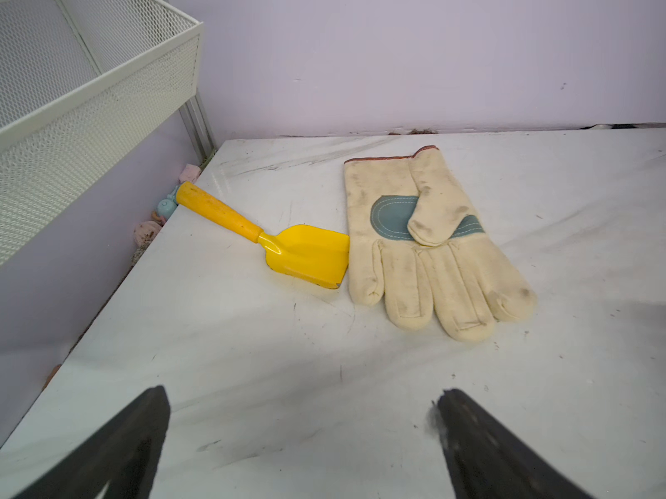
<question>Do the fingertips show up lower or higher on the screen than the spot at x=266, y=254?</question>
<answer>lower</answer>
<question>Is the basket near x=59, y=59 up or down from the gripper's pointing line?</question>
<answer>up</answer>
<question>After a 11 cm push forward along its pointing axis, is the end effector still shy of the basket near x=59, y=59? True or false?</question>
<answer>true</answer>
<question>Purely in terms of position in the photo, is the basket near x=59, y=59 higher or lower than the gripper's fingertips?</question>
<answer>higher</answer>
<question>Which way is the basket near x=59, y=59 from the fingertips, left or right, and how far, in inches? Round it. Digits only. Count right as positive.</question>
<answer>-9</answer>
